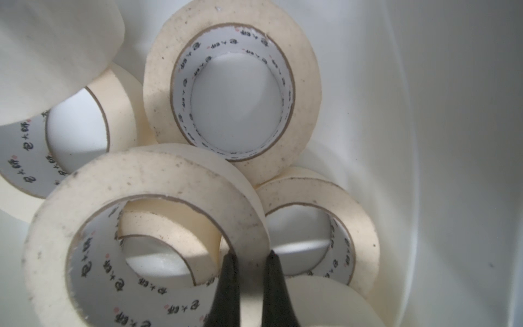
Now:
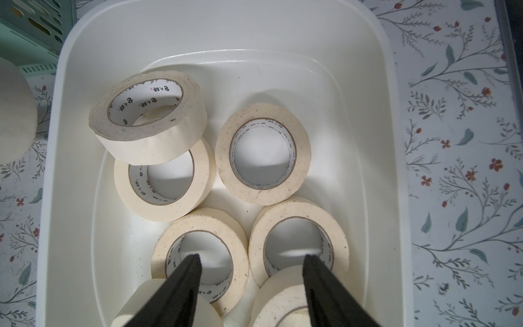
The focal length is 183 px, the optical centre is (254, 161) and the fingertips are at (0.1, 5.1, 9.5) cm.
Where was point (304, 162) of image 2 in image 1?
[309, 109]
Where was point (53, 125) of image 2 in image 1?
out of view
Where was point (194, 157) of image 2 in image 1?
[105, 109]
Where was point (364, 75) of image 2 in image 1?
out of view
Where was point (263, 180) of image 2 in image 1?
[241, 145]
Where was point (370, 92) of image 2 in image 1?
out of view
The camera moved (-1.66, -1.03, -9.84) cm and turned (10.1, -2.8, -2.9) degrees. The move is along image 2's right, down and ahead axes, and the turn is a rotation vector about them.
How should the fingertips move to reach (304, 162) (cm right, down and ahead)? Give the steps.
In image 1: (309, 109)
Lens distortion: small, but non-square pixels can throw off triangulation
Depth by eye ≈ 22.4 cm
Right of the camera = (x − centre x) × depth ÷ focal length = (304 − 254) × 22.4 ÷ 183 = 6.1 cm
Down from the camera = (y − centre y) × depth ÷ focal length = (162 − 161) × 22.4 ÷ 183 = 0.1 cm
From the fingertips = (right, down, depth) − fingertips = (6.1, 0.1, 22.4) − (0.1, 5.1, 9.5) = (6.0, -5.0, 12.9) cm
Between the fingers? no
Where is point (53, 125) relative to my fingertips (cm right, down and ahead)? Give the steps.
In image 1: out of view, so can't triangulate
Depth by eye ≈ 19.3 cm
Right of the camera ≈ -21.3 cm
Down from the camera ≈ -3.5 cm
From the fingertips = (right, down, depth) − fingertips = (-21.3, -3.5, 19.3) − (0.1, 5.1, 9.5) = (-21.4, -8.6, 9.8) cm
Between the fingers? no
